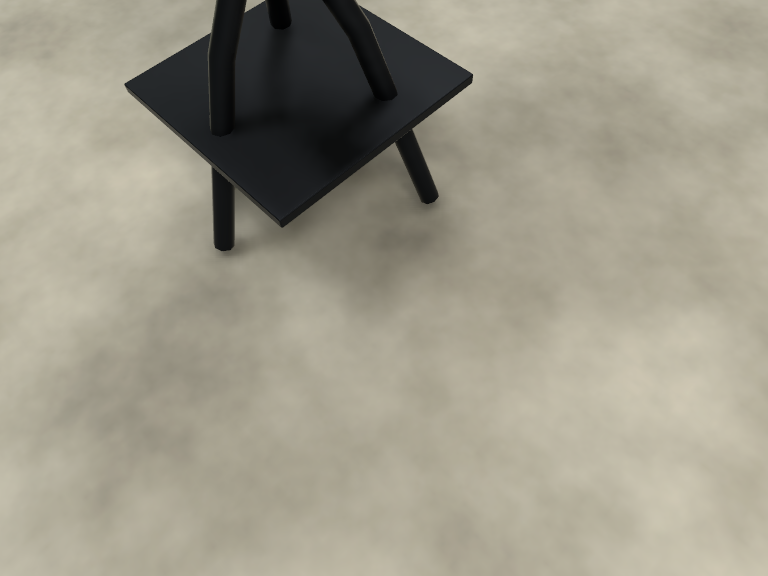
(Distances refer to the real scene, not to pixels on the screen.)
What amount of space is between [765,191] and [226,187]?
0.783m

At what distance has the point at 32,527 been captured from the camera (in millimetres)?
666

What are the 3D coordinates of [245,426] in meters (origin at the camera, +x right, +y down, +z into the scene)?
(-0.171, 0.171, 0.716)

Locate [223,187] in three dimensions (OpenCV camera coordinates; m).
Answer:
(-0.208, -0.130, 0.752)

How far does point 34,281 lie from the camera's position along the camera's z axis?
2.741 feet

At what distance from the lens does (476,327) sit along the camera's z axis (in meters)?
0.771

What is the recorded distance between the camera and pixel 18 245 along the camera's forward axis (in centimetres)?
86.9

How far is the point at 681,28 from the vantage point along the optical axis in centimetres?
105.8

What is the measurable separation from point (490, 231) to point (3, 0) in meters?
1.112

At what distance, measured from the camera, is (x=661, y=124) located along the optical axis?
3.088 ft

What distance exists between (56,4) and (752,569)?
1.474 metres

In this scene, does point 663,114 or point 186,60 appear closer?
point 186,60

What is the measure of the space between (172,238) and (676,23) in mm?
969

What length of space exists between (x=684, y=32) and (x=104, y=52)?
3.514 feet

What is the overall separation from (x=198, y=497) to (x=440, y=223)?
0.489 m

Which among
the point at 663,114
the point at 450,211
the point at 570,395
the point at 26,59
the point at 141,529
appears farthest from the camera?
the point at 26,59

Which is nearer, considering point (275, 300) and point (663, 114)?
point (275, 300)

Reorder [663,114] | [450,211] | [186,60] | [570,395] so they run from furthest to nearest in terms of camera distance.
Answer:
[663,114] > [450,211] > [186,60] > [570,395]

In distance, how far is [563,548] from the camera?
0.633m

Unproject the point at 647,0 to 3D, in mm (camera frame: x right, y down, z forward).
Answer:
(501, -547, 1102)

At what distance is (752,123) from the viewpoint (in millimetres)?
935

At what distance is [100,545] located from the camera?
65.3 centimetres

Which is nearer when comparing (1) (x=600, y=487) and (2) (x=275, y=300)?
(1) (x=600, y=487)
